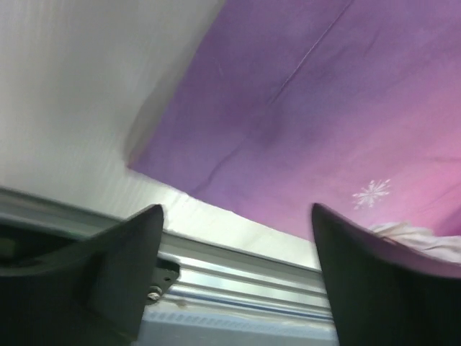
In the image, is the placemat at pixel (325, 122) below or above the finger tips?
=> above
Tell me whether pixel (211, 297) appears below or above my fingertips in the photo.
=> below
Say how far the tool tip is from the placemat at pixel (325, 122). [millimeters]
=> ~81 mm
